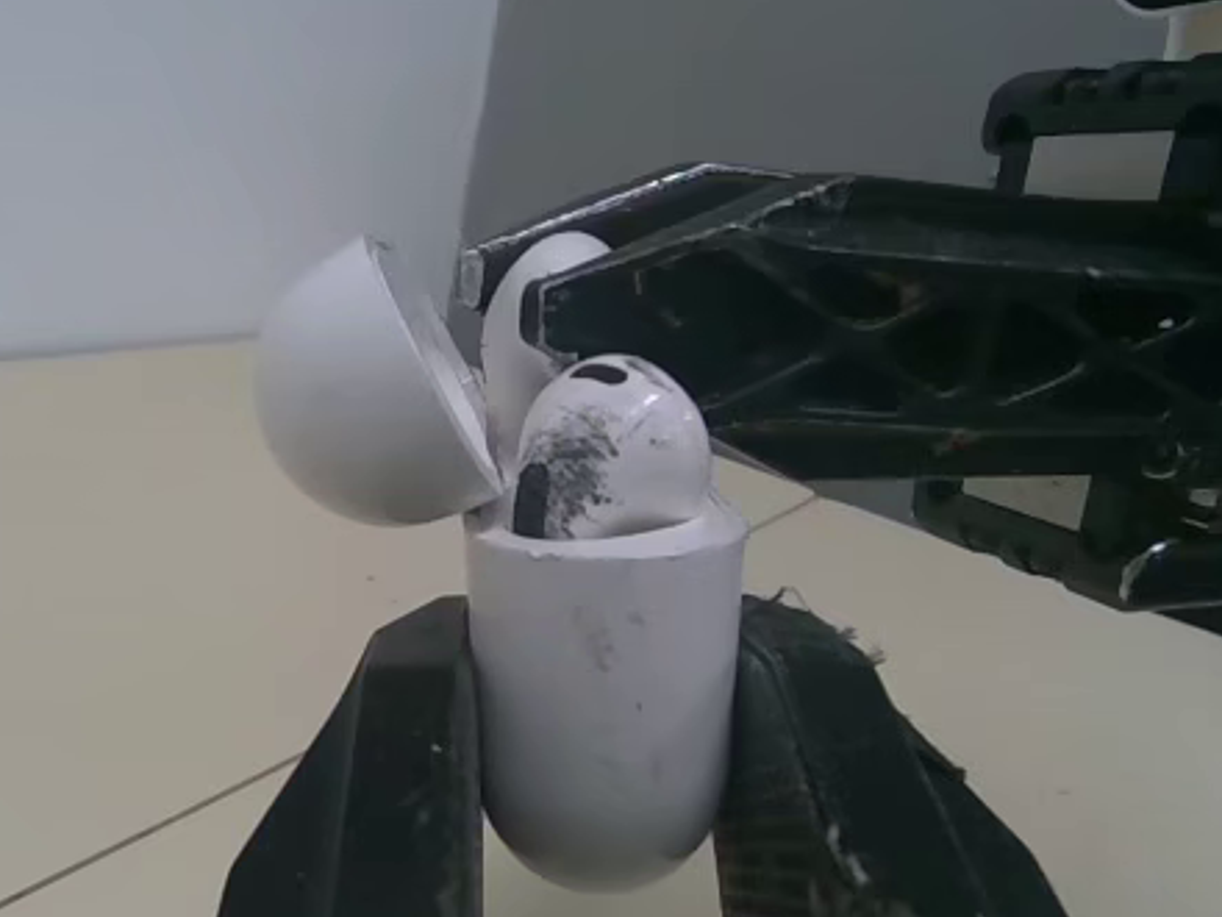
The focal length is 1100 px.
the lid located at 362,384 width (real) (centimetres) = 1.5
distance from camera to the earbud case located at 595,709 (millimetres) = 73
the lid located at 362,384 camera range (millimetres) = 73
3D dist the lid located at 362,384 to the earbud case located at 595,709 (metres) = 0.027
